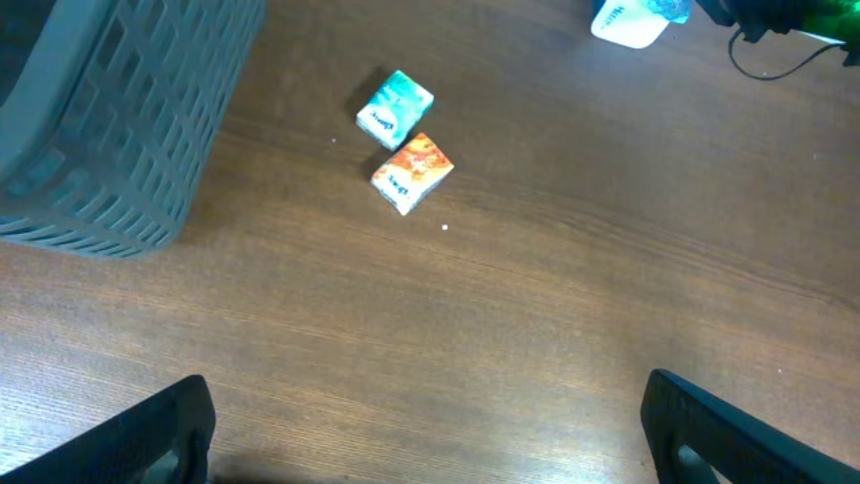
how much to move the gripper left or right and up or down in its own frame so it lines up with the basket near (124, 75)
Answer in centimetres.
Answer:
Left: 17 cm, up: 5 cm.
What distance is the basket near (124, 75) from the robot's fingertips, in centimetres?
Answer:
Approximately 26 cm.
